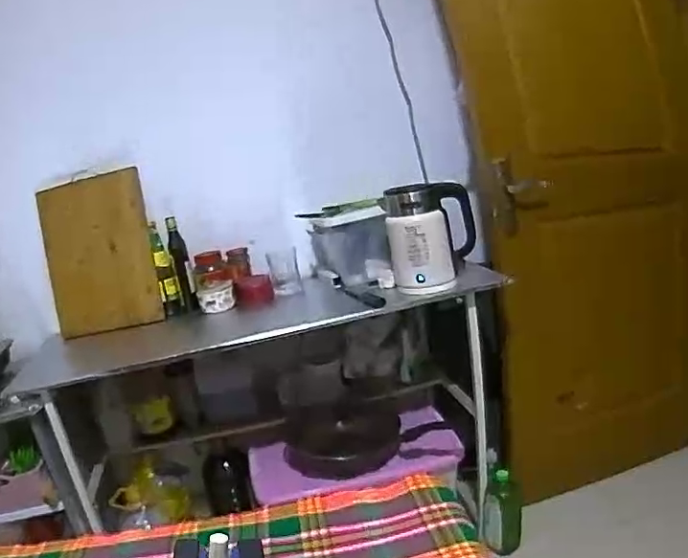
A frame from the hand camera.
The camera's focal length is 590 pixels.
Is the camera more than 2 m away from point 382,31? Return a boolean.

false

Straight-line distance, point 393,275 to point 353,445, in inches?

16.4 in

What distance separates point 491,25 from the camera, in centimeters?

135.6 cm

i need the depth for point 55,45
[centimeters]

146.1 cm

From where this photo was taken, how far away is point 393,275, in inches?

55.6 in

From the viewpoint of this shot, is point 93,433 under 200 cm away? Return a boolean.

true

